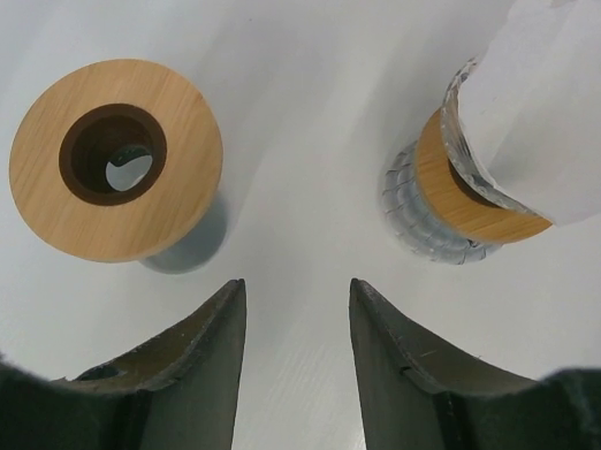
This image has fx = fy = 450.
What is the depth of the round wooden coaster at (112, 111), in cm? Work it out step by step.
Real size ~ 12.0 cm
Edge pixels: (9, 161), (221, 161)
Size in the image = 221 - 9 = 212 px
Distance = focal length * real size / size in the image = 450 * 12.0 / 212 = 25.5 cm
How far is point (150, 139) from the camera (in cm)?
25.8
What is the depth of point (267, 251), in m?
0.376
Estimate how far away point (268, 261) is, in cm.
37.4
